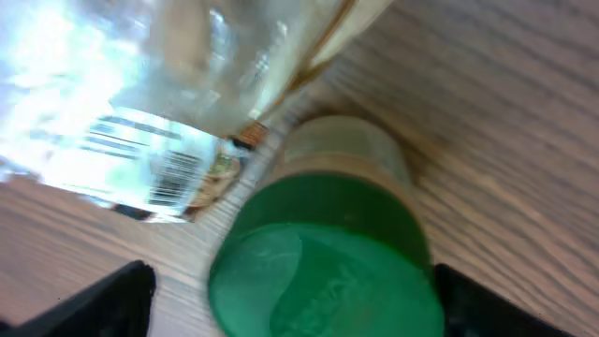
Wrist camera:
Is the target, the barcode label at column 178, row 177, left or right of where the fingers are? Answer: left
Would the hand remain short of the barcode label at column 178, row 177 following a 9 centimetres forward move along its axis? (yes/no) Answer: no
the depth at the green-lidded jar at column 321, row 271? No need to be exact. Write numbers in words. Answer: eight centimetres
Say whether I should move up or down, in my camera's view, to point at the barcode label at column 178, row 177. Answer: up
